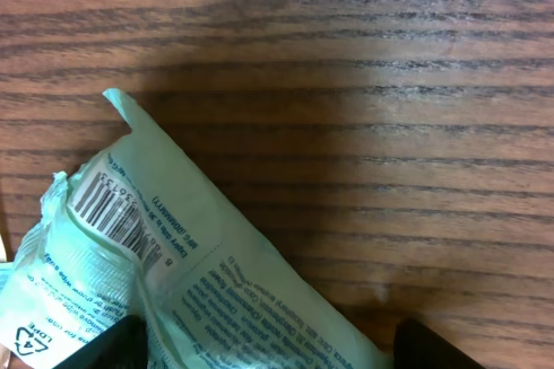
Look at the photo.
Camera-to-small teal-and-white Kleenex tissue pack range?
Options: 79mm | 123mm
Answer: 79mm
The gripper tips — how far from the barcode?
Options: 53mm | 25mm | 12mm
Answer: 53mm
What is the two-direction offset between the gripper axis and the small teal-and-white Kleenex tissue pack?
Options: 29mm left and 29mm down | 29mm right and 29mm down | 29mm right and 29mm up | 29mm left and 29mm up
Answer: 29mm left and 29mm up
